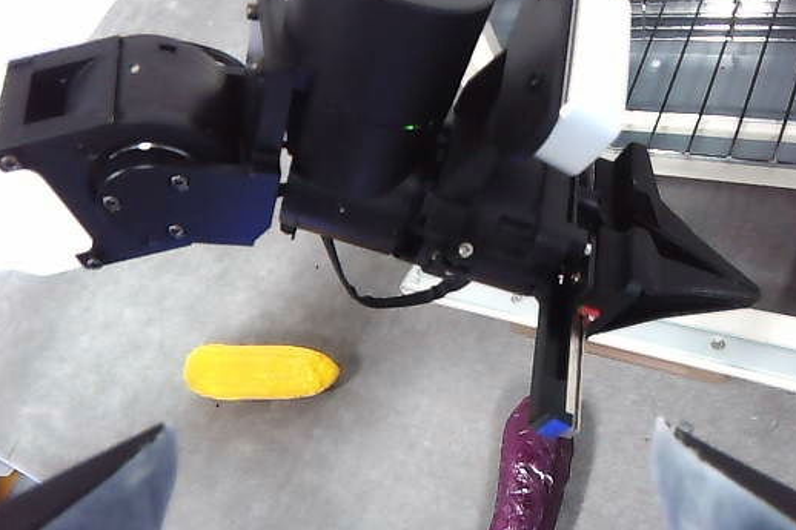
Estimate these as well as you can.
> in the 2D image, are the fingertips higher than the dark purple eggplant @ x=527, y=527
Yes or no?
yes
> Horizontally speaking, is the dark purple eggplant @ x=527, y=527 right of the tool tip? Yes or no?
yes
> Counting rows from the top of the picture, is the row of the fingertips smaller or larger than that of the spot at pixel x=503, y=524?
smaller
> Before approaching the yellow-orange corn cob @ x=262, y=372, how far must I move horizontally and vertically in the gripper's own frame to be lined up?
left 12 cm and down 16 cm
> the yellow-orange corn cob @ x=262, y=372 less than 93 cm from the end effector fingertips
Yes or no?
yes
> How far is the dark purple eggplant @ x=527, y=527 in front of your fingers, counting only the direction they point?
20 cm
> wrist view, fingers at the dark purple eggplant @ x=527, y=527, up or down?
down
